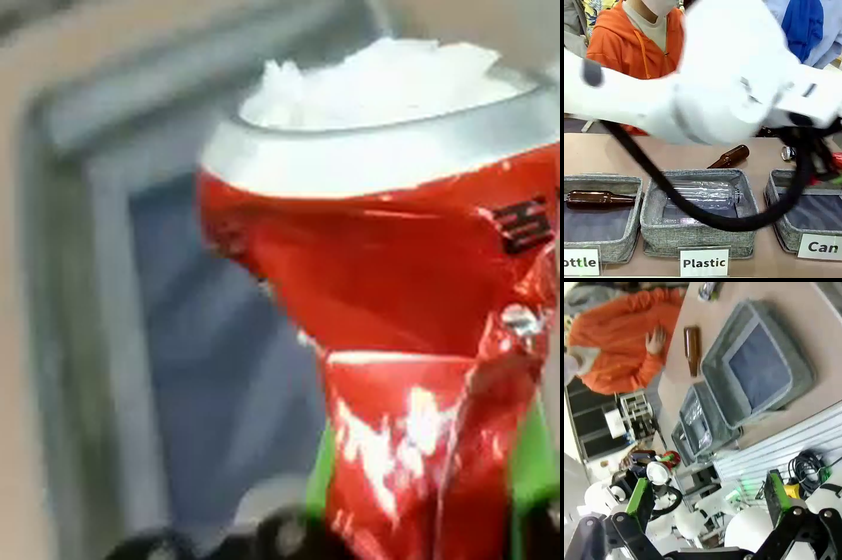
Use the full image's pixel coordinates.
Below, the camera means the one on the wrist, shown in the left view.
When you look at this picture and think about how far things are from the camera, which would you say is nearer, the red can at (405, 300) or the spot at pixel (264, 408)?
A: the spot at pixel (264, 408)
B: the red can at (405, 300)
B
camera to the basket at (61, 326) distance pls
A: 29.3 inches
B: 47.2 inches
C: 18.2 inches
C
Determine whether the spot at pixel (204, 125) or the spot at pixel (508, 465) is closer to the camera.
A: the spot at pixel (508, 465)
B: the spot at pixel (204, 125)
A
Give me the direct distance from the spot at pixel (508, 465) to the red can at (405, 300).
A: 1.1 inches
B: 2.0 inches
A
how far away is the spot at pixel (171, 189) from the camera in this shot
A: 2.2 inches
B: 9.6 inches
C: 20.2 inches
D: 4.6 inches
C
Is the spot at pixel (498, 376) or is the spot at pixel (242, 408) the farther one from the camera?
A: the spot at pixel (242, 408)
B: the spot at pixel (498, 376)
A
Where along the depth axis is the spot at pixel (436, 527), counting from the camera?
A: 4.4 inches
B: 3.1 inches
A
